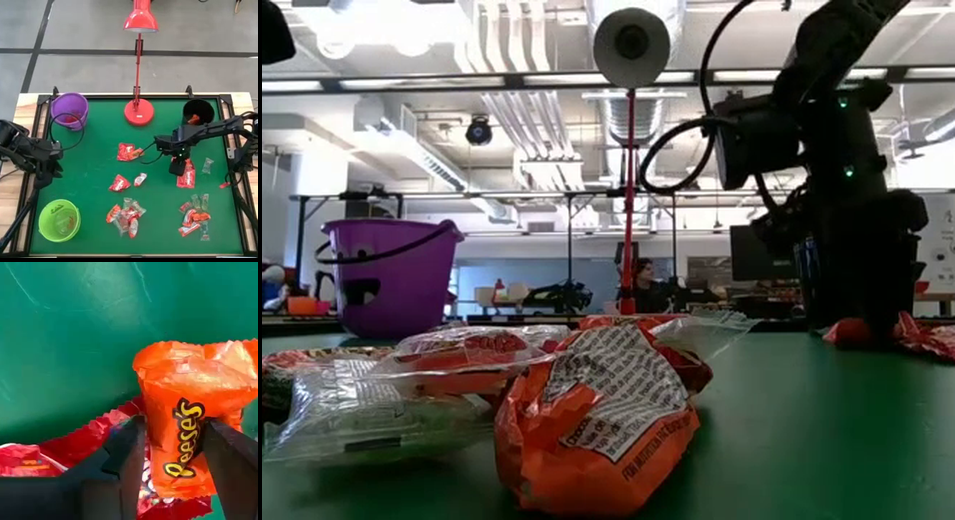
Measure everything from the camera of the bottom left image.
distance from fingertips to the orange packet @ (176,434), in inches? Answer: 0.7
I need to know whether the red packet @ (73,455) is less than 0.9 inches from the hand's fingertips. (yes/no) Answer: no
